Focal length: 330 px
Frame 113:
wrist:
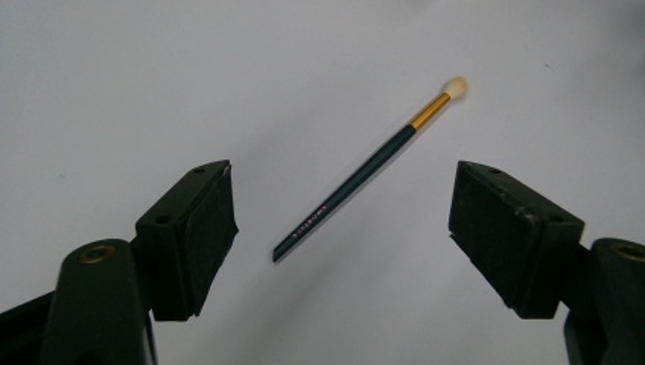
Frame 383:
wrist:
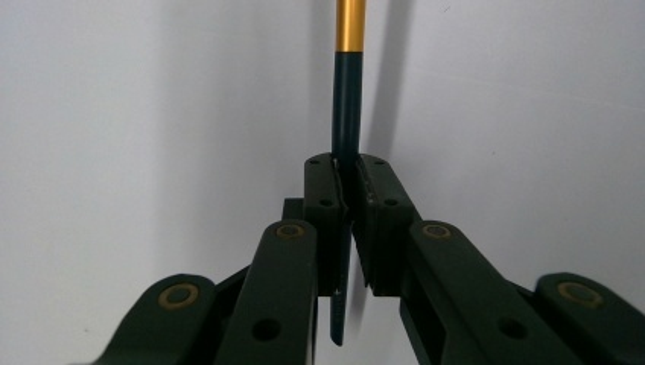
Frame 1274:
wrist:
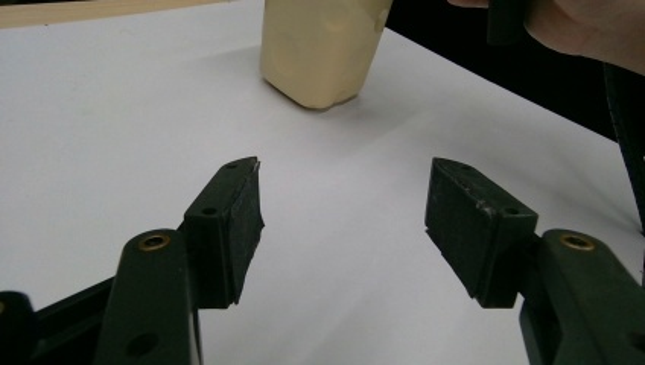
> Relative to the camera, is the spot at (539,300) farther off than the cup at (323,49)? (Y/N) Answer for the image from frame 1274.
N.
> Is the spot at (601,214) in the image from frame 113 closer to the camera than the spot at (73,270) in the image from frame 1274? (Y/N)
N.
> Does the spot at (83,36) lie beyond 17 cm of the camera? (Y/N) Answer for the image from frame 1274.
Y.
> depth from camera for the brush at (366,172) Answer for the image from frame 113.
Approximately 18.5 cm.
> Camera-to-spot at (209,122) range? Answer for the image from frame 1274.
Approximately 25.4 cm.
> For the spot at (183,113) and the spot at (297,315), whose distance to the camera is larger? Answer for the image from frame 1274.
The spot at (183,113).
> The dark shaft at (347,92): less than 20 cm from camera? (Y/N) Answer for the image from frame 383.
Y.
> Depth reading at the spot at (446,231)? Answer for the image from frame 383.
Approximately 7.3 cm.
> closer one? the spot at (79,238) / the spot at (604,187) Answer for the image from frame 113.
The spot at (79,238).
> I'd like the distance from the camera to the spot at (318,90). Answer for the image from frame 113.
Approximately 20.6 cm.
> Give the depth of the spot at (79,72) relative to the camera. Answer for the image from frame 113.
Approximately 19.3 cm.
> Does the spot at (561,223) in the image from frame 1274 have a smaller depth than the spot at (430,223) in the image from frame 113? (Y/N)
N.
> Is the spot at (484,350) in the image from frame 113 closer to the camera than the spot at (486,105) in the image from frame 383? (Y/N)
N.
